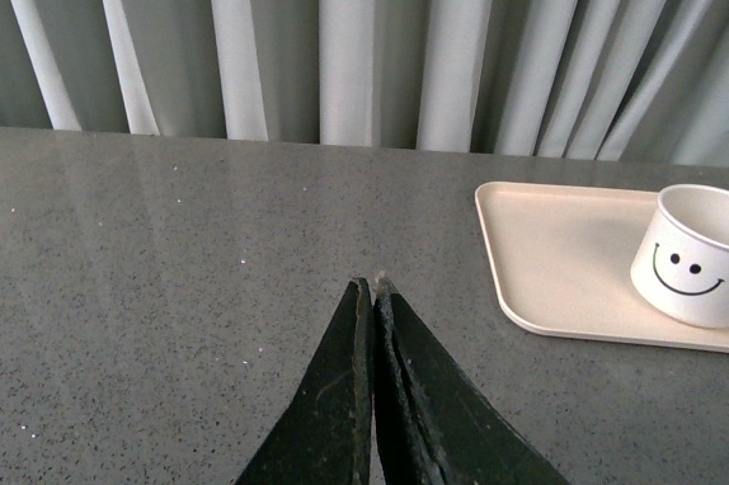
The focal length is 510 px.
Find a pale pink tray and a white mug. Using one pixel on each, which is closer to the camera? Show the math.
Pale pink tray: at (560, 243), depth ≈ 50.2 cm
White mug: at (680, 272), depth ≈ 39.0 cm
Compare the depths: 39.0 < 50.2
Closer to the camera: white mug
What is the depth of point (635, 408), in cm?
34.7
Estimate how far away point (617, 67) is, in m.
0.57
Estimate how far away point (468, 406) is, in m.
0.07
